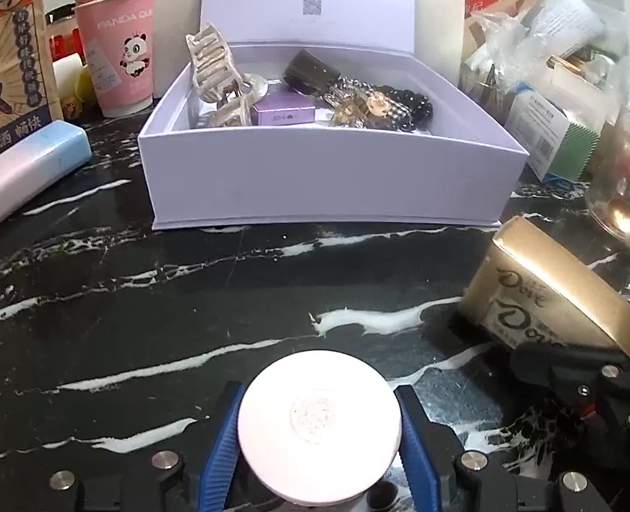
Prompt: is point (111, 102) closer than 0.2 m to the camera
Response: No.

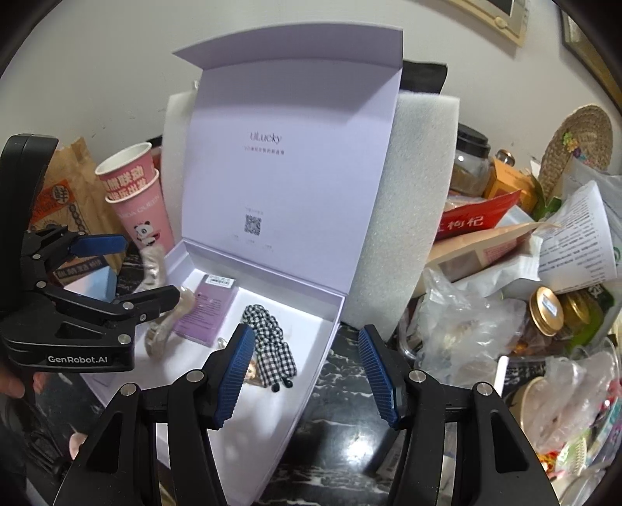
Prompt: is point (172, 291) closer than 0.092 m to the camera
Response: No.

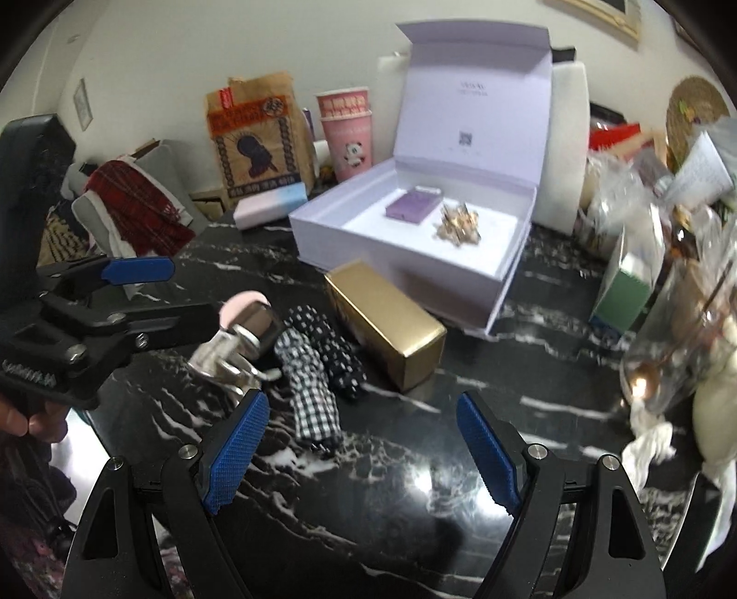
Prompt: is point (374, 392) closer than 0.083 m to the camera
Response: No.

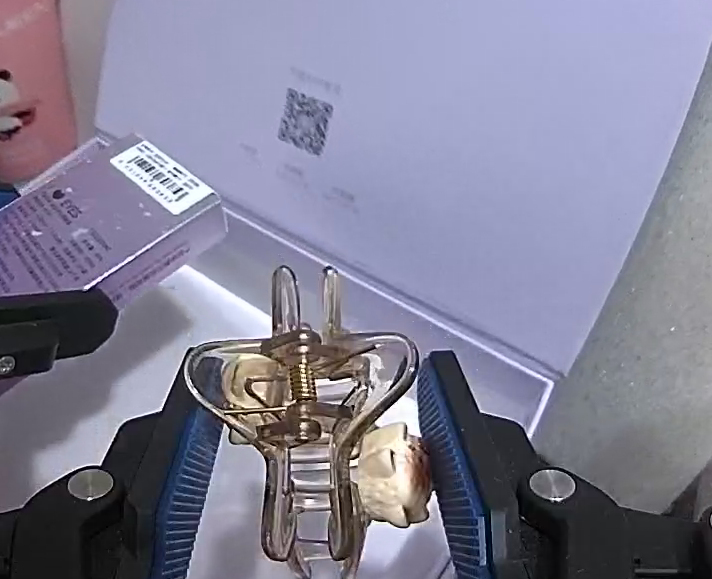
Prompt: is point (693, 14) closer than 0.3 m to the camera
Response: Yes.

